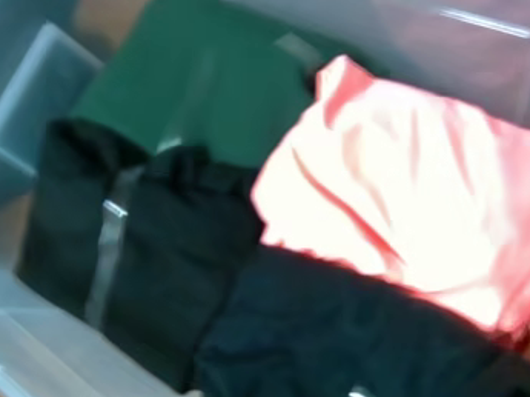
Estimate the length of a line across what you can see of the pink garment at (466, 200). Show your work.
Actual span ≈ 10.3 cm
Endpoints: (442, 304), (487, 116)
Span in pixels = √((487 − 442)² + (304 − 116)²) = 193 px
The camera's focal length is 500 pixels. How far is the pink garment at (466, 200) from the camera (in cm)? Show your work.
Distance = focal length × actual span ÷ span in pixels = 500 × 10.3 ÷ 193 = 26.7 cm
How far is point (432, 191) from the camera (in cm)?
25.5
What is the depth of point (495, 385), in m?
0.20
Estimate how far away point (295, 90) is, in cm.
27.3
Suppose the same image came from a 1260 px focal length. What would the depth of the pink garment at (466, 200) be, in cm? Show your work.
Distance = focal length × actual span ÷ span in pixels = 1260 × 10.3 ÷ 193 = 67.2 cm
